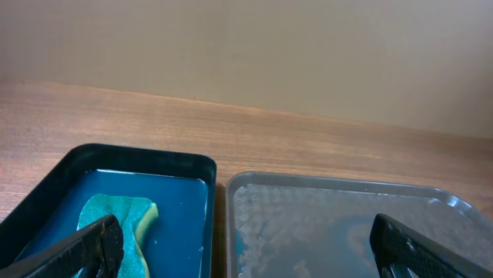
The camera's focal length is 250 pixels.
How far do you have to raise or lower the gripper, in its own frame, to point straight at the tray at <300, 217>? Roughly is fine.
The TCP, moving up or down in the gripper frame to center on the tray at <300, 217>, needs to go 17 centimetres down.
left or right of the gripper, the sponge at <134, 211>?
For the sponge at <134, 211>, it's left.
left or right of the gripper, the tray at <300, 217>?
For the tray at <300, 217>, it's right.
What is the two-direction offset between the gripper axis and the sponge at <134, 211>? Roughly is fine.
Move 12 centimetres to the left and 11 centimetres down.
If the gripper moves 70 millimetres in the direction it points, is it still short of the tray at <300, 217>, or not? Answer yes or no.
yes
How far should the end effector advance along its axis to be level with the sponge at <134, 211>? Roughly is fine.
About 13 centimetres.
